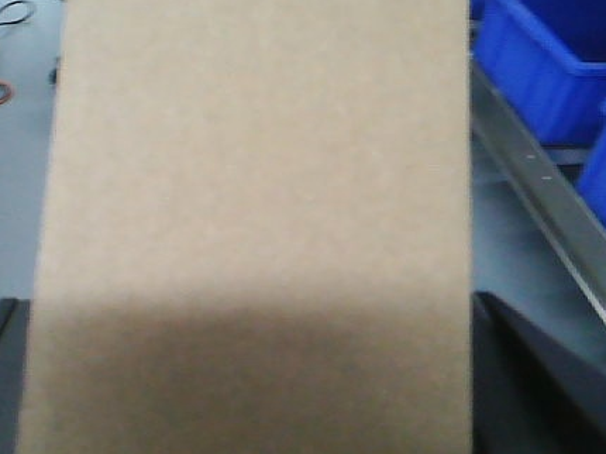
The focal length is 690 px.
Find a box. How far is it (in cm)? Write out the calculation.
Location: (265, 117)
Endpoints: (50, 174), (468, 174)
Apparent size = 468 - 50 = 418 px
Physical size ≈ 4.9 cm
Depth = focal length × physical size / apparent size = 690 × 4.9 / 418 = 8.1 cm
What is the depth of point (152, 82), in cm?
8.2
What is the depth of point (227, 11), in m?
0.085
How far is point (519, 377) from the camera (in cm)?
8.6
